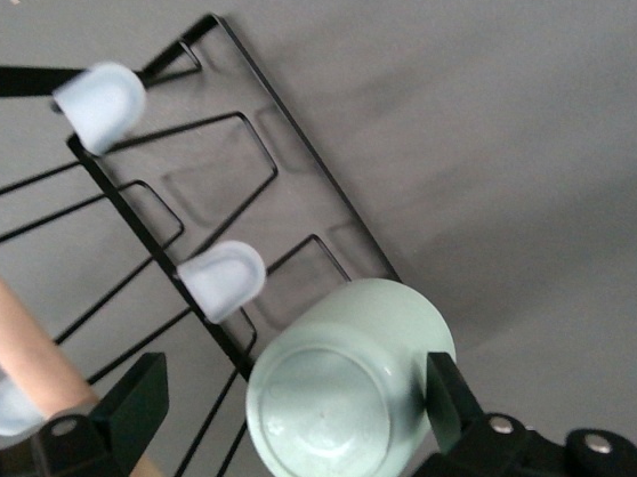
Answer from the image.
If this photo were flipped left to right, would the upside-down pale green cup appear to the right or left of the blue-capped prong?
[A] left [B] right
[A]
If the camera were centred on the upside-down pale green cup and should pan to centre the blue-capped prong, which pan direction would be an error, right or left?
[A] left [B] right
[B]
